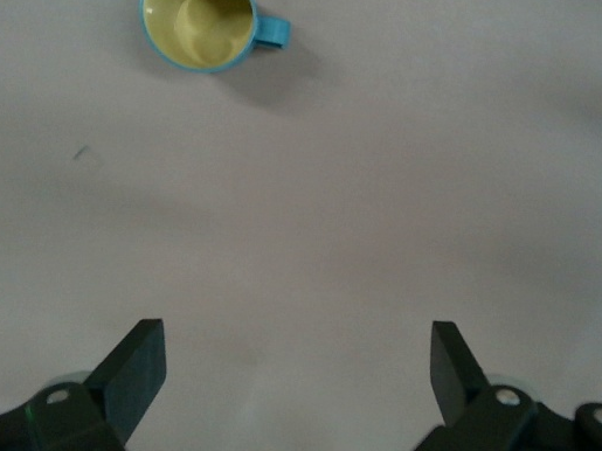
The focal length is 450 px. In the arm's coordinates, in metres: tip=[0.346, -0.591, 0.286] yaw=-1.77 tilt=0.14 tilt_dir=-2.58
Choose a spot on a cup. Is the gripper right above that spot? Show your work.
Cup: at (201, 23)
Going straight down, the gripper lands at: (286, 182)
Error right in the image ~ -0.071 m
Error up in the image ~ 0.152 m
Image right, in the arm's axes = (cos(yaw), sin(yaw)) = (cos(-1.77), sin(-1.77)) = (-0.198, -0.980)
Image up, in the arm's axes = (-sin(yaw), cos(yaw)) = (0.980, -0.198)
Move = error right * image right + error up * image up = -0.071 * (-0.198, -0.980) + 0.152 * (0.980, -0.198) = (0.163, 0.039) m
Goal = tip + move = (0.346, -0.591) + (0.163, 0.039) = (0.509, -0.552) m
Distance to move = sqrt(0.163**2 + 0.039**2) = 0.168 m
Lined up (within 0.02 m)? 0.168 >= 0.02, so no
